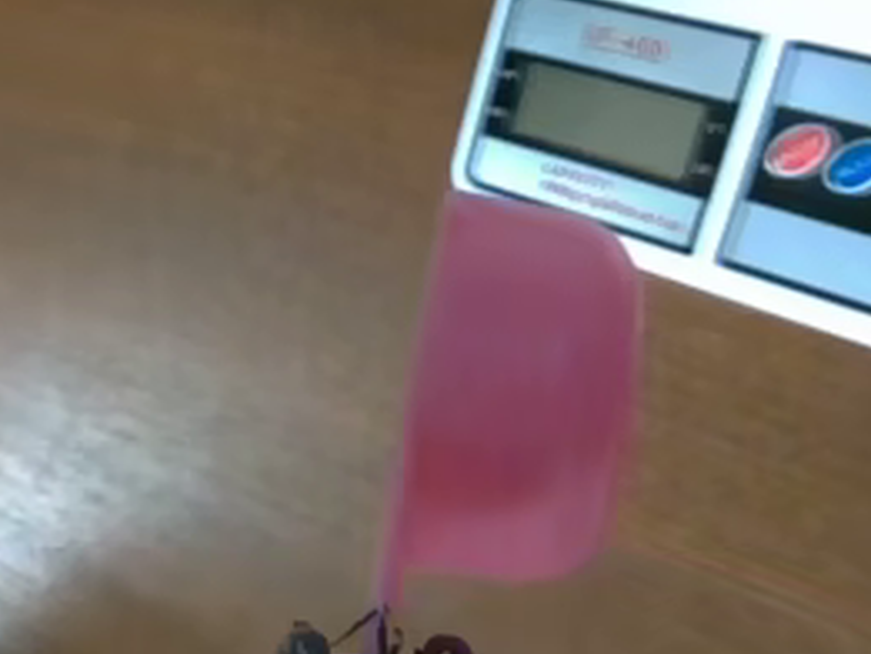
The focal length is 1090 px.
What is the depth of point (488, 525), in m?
0.107
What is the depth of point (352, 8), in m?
0.348
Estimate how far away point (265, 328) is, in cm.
35.4
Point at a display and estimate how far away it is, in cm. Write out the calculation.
Location: (592, 115)
Edge pixels: (522, 95), (696, 144)
Size in pixels = sqrt((696 - 522)^2 + (144 - 95)^2) = 181 px
Real size ≈ 4.9 cm
Distance from the camera = focal length * real size / size in pixels = 1090 * 4.9 / 181 = 29.5 cm
